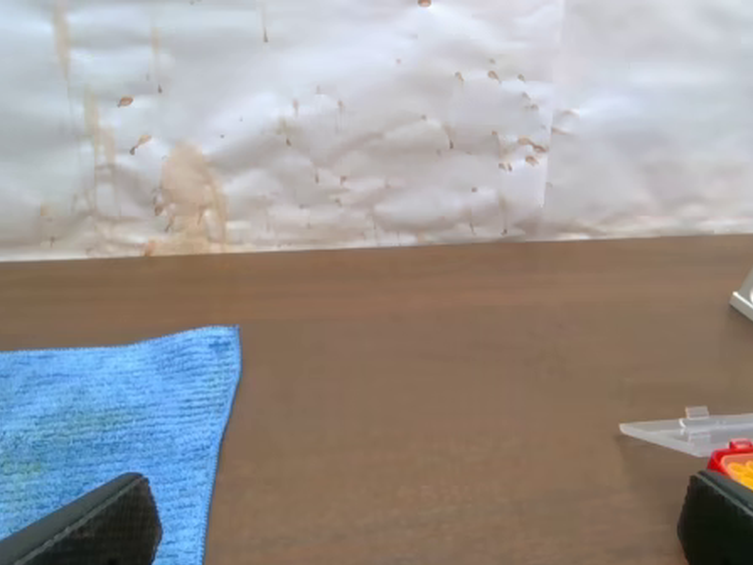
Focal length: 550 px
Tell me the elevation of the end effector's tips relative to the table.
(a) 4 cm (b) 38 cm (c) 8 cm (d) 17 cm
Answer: (d)
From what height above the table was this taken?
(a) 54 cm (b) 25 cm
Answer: (b)
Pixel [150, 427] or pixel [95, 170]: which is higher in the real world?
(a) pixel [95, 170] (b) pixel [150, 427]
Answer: (a)
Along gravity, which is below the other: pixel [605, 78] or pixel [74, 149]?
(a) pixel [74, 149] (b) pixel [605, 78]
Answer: (a)
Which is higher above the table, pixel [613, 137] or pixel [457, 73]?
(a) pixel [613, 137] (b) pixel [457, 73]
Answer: (b)
